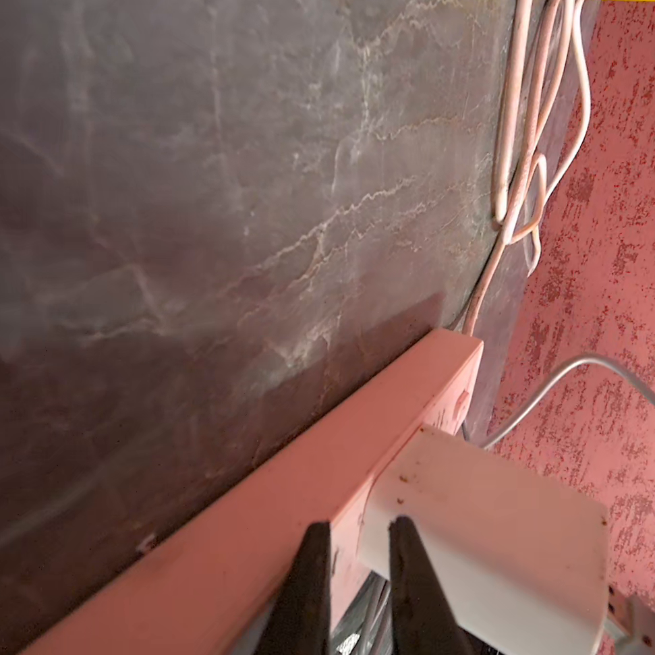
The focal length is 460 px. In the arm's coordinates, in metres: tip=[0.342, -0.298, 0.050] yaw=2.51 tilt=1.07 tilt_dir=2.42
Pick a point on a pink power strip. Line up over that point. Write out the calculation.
Pink power strip: at (278, 479)
Going straight down, the gripper lands at: (275, 494)
Gap right in the picture ≈ 0.006 m
Gap up in the picture ≈ -0.005 m (measured parallel to the ground, though from here the point appears above the landing spot)
Picture right, in the arm's axes = (cos(yaw), sin(yaw)) = (cos(2.51), sin(2.51)) = (-0.807, 0.590)
Picture up, in the arm's axes = (-sin(yaw), cos(yaw)) = (-0.590, -0.807)
Move = gap right * picture right + gap up * picture up = 0.006 * (-0.807, 0.590) + (-0.005) * (-0.590, -0.807) = (-0.002, 0.008) m
Goal = tip + move = (0.342, -0.298) + (-0.002, 0.008) = (0.340, -0.290) m
Length of the move = sqrt((-0.002)^2 + 0.008^2) = 0.008 m
Already lined up (within 0.02 m)? 0.008 < 0.02, so yes
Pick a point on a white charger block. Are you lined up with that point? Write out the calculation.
White charger block: at (490, 548)
Going straight down, the gripper lands at: (275, 494)
Gap right in the picture ≈ 0.020 m
Gap up in the picture ≈ -0.012 m
Picture right, in the arm's axes = (cos(yaw), sin(yaw)) = (cos(2.51), sin(2.51)) = (-0.807, 0.590)
Picture up, in the arm's axes = (-sin(yaw), cos(yaw)) = (-0.590, -0.807)
Move = gap right * picture right + gap up * picture up = 0.020 * (-0.807, 0.590) + (-0.012) * (-0.590, -0.807) = (-0.009, 0.021) m
Goal = tip + move = (0.342, -0.298) + (-0.009, 0.021) = (0.333, -0.277) m
Length of the move = sqrt((-0.009)^2 + 0.021^2) = 0.023 m
Lined up (within 0.02 m)? 0.023 >= 0.02, so no
